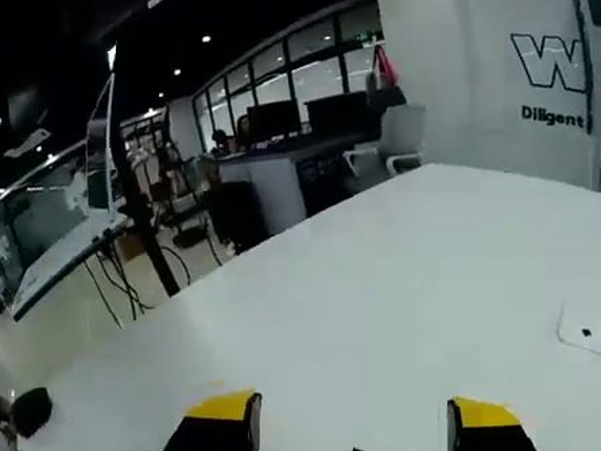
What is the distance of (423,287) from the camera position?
284mm

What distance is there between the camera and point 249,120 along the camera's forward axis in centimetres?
254.9

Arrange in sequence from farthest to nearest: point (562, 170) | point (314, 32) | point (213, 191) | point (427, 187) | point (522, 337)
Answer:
point (314, 32) → point (213, 191) → point (562, 170) → point (427, 187) → point (522, 337)

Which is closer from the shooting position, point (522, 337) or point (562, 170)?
point (522, 337)

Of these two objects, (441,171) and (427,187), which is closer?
(427,187)

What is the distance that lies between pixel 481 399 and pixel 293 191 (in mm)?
1905

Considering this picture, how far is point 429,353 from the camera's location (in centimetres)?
20.1

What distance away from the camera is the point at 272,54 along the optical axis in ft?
12.93

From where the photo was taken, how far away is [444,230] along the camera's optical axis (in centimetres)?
39.7

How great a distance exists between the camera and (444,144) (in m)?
2.01

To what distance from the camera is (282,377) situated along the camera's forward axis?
219mm

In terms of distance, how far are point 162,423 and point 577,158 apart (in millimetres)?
2559

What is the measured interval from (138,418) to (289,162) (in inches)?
72.77

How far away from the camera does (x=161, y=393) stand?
223 millimetres

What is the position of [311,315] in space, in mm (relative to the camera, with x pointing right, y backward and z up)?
(11, -288, -94)

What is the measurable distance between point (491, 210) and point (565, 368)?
0.36m

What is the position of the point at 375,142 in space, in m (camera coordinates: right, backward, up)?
(0.568, -2.142, 0.677)

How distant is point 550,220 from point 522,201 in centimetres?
10.0

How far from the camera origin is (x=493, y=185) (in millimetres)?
558

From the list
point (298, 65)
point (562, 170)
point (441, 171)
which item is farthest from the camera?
point (298, 65)

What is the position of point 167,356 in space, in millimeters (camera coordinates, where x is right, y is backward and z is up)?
(-158, -276, -140)

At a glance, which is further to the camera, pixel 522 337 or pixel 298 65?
pixel 298 65

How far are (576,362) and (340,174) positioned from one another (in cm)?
205.8
